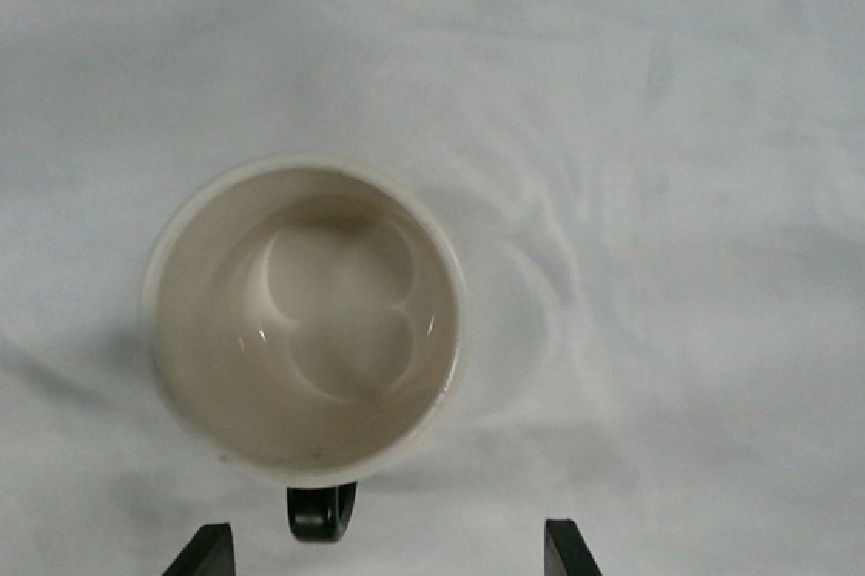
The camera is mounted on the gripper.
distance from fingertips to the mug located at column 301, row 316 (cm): 11
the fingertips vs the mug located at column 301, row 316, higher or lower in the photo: lower
